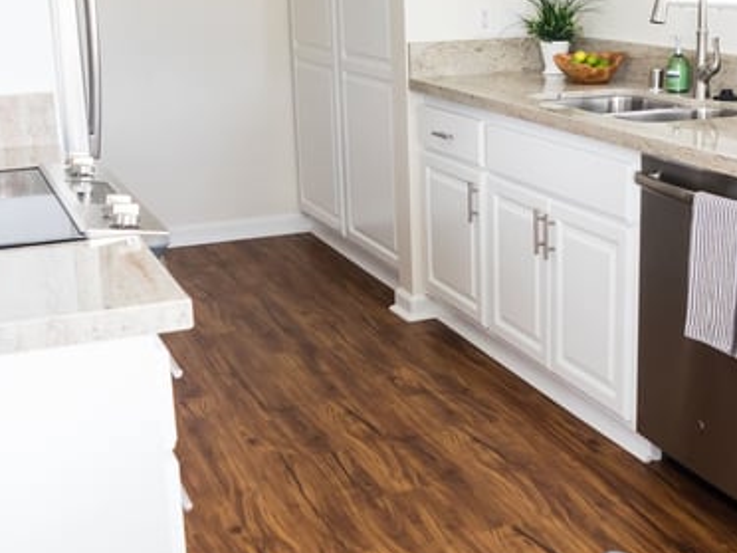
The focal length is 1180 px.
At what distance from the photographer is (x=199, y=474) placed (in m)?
3.38

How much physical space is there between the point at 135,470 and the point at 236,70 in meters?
4.26

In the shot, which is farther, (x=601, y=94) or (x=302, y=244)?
(x=302, y=244)

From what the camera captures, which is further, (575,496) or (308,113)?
(308,113)

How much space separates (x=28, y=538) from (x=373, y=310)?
10.0ft

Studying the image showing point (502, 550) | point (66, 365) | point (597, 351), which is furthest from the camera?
point (597, 351)

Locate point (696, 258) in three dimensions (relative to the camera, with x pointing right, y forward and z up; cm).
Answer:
(79, 278, 4)

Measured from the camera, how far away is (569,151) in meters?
3.41

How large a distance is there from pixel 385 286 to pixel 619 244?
2.05 metres

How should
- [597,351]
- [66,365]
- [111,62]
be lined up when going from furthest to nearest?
1. [111,62]
2. [597,351]
3. [66,365]

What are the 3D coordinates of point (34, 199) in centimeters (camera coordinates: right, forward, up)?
(-71, 259, 17)

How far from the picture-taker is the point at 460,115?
13.5 ft

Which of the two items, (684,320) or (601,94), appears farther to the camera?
(601,94)

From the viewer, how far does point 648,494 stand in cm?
309

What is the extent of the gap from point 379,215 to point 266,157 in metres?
1.23

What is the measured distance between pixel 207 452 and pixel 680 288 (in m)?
1.48

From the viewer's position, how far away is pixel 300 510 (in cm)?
314

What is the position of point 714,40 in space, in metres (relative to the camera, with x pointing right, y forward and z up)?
(1.12, 3.70, 0.76)

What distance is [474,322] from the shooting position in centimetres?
422

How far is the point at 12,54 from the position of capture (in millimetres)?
3162

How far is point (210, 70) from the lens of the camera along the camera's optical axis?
19.2 ft

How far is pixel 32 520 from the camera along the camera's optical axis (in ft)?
5.99

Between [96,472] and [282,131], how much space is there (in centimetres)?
434
